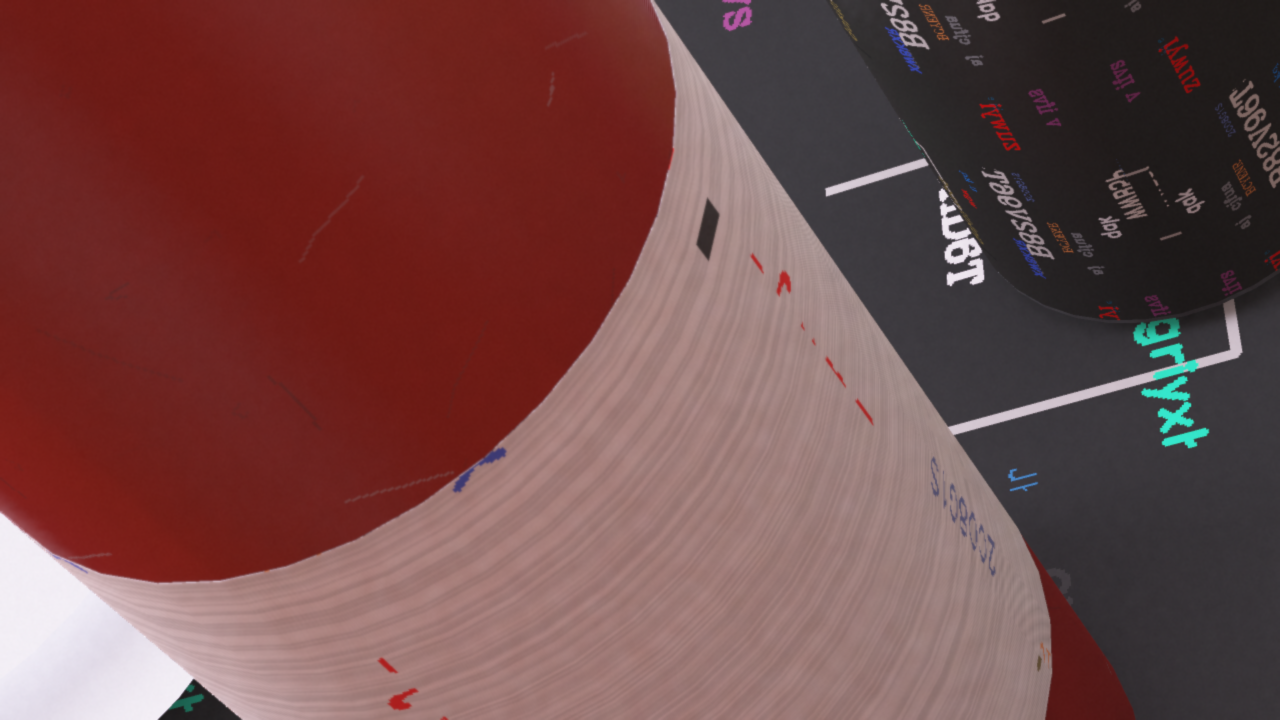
Could you estimate how far the surface at <279, 468> is from the camera? (Unit: centimetres) Return JSON. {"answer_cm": 28.8}
What's the additional depth of the surface at <1127, 22> compared with the surface at <355, 676>? (Unit: centimetres) Return JSON. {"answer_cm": 9.1}
For this image, determine the depth of the surface at <811, 164>. (Unit: centimetres) Return JSON. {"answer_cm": 51.3}
